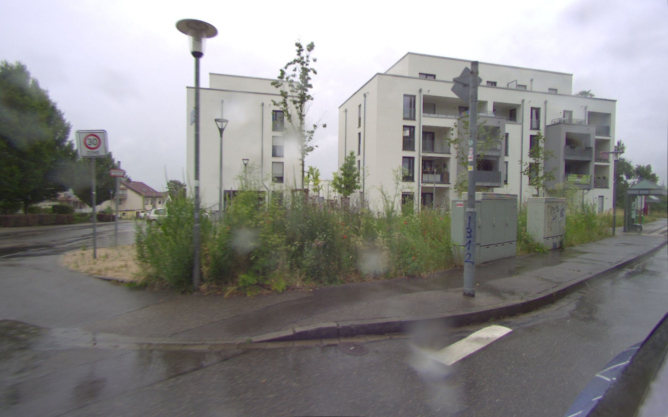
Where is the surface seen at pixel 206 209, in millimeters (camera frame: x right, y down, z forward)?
(-2233, 88, 6266)

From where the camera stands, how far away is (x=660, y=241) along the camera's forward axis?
47.1ft

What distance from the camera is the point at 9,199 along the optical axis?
89.2ft

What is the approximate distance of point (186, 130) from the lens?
1493 inches

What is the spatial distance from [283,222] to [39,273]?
4.72m

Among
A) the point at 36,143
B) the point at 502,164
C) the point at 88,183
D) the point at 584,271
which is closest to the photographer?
the point at 584,271

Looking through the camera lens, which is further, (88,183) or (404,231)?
(88,183)

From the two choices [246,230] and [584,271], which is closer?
[246,230]

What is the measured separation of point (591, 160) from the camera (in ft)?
122

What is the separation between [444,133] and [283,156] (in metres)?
18.1

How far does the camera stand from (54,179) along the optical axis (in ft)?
94.9

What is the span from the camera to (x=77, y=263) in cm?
763

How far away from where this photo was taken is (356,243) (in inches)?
264

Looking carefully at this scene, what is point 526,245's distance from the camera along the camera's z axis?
10.1 meters

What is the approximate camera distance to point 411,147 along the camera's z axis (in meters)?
33.9

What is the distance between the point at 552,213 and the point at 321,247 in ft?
27.0

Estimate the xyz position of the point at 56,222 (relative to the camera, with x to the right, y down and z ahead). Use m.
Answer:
(-24.27, 1.59, 30.71)

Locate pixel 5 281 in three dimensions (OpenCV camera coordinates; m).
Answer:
(-5.50, 1.26, 5.87)

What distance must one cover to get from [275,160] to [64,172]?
1973cm

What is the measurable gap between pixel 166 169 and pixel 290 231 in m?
2.38

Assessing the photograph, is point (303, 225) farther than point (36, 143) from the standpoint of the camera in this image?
No

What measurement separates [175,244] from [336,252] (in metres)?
2.72

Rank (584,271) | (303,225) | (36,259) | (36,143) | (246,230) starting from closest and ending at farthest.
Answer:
(246,230) < (303,225) < (584,271) < (36,259) < (36,143)
